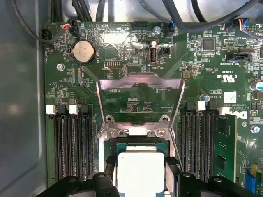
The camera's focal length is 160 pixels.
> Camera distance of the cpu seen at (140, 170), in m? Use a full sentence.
From the lens, the cpu seen at (140, 170) is about 0.143 m away.
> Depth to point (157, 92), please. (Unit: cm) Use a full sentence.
Looking through the camera, point (157, 92) is about 16.3 cm away.
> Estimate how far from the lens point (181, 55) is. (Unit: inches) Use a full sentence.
Relative to the camera, point (181, 55) sits at a depth of 6.4 in.
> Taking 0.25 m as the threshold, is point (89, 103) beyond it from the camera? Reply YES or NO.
NO
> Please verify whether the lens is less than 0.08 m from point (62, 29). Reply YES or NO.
NO
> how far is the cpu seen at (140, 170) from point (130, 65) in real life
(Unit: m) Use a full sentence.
distance from point (130, 65) to the cpu seen at (140, 170) is roughly 0.099 m
